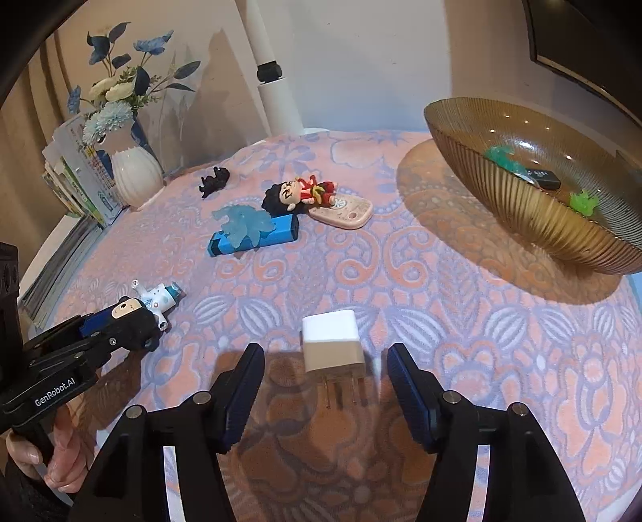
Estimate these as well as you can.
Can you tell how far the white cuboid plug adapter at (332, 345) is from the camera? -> 10.5 cm
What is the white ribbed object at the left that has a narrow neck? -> It is a vase holding flowers and leaves.
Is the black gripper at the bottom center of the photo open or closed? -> It is open.
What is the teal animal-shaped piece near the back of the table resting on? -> It is resting on a bright blue rectangular object.
